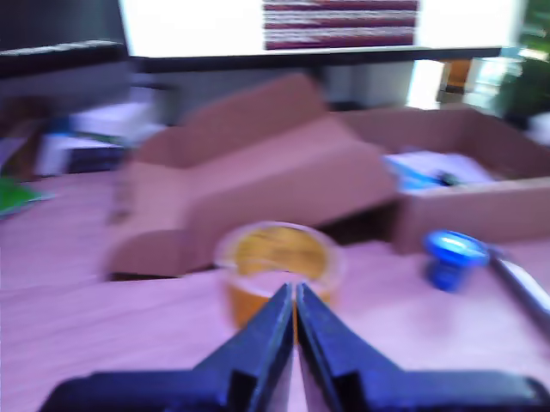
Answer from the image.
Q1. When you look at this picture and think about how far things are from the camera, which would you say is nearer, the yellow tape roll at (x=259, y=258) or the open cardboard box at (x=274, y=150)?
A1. From the camera's viewpoint, the closer of the yellow tape roll at (x=259, y=258) and the open cardboard box at (x=274, y=150) is the yellow tape roll.

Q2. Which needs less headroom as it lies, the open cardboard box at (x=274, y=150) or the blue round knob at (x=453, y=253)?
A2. Of the open cardboard box at (x=274, y=150) and the blue round knob at (x=453, y=253), the blue round knob is less tall.

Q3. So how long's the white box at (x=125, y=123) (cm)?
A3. End to end, the white box at (x=125, y=123) spans about 10.2 cm.

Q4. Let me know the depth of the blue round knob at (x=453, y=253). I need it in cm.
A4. Along the camera's viewing axis, the blue round knob at (x=453, y=253) is 30.3 cm out.

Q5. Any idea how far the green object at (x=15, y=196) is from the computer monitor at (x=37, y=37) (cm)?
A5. The distance from the green object at (x=15, y=196) to the computer monitor at (x=37, y=37) is 19.4 cm.

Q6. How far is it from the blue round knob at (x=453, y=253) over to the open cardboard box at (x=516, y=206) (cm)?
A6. As the crow flies, the blue round knob at (x=453, y=253) to the open cardboard box at (x=516, y=206) is 10.5 cm.

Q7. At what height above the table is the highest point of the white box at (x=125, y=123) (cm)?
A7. The top of the white box at (x=125, y=123) is 6.1 cm above the table.

